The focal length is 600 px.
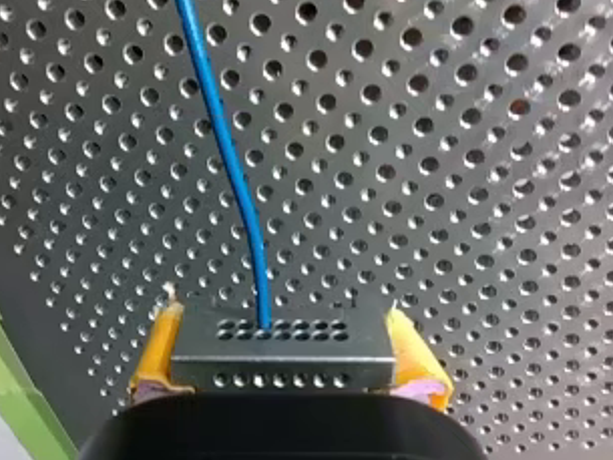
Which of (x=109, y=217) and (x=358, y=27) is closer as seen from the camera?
(x=358, y=27)

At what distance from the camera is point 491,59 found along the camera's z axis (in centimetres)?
26.0

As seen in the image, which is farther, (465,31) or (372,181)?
(372,181)

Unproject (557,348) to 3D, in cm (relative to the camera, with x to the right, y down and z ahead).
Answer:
(13.9, 6.6, 34.3)

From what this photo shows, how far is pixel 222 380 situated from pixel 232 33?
192 millimetres

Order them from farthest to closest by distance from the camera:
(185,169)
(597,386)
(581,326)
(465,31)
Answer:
(597,386), (581,326), (185,169), (465,31)

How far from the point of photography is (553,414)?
37.2 centimetres

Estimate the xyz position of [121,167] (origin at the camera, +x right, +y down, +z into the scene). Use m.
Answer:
(-0.095, -0.032, 0.306)

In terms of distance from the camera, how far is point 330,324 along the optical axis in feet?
0.37

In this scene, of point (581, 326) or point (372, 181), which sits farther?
point (581, 326)

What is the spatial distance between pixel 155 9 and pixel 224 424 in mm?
224

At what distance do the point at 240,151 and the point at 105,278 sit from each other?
11.9 cm

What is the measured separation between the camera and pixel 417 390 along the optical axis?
11.3cm

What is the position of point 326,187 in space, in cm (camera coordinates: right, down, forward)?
(1.0, -2.1, 30.0)

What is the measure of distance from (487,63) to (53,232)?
0.24 meters

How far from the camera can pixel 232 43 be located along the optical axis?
0.27 m

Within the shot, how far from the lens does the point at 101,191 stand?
31.3 centimetres

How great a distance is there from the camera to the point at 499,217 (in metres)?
0.30

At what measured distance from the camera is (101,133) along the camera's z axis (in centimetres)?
29.5

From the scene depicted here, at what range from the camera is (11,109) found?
0.960 ft

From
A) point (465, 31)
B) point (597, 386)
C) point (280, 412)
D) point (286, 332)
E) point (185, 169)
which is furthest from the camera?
point (597, 386)

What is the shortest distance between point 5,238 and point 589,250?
31.2 cm

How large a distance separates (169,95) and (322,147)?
7.5 cm
